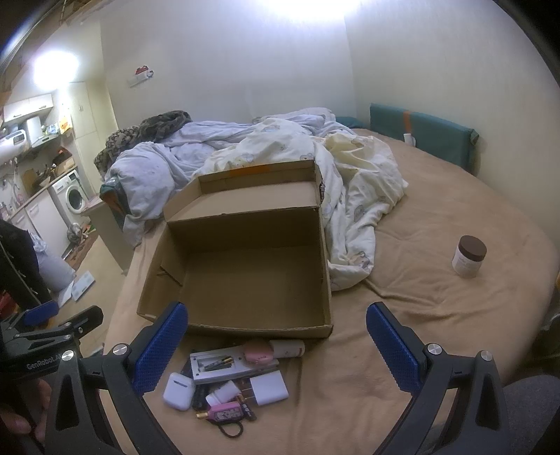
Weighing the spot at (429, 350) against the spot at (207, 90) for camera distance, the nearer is the spot at (429, 350).
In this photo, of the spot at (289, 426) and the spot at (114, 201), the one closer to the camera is the spot at (289, 426).
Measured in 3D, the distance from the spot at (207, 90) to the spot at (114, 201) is 134.4 centimetres.
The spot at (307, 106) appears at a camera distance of 152.9 centimetres.
